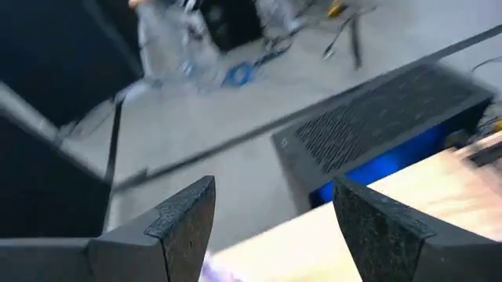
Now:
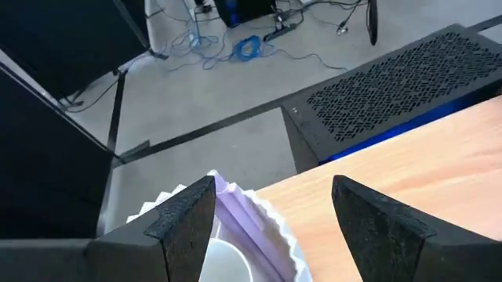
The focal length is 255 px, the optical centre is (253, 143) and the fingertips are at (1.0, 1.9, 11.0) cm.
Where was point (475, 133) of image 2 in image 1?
[437, 182]
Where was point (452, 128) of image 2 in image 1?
[419, 176]
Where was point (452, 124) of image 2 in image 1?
[419, 172]
